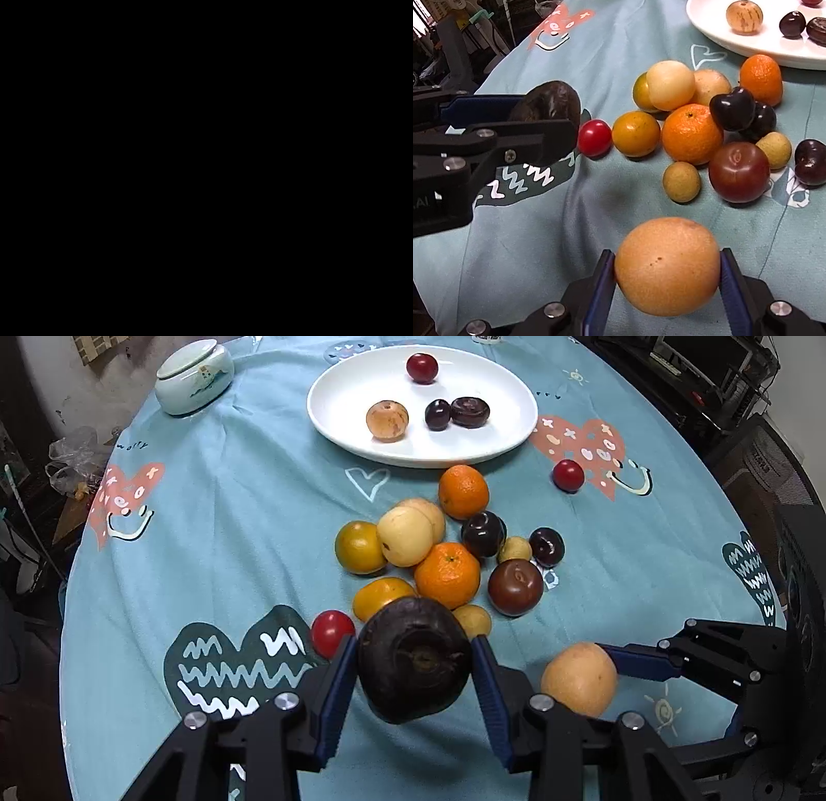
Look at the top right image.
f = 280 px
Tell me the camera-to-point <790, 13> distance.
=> 0.218 meters
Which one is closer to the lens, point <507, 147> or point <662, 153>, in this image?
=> point <507, 147>
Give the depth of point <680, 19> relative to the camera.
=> 0.327 meters
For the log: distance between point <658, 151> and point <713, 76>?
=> 0.077 meters
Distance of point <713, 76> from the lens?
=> 0.211 meters
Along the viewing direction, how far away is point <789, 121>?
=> 0.189 meters
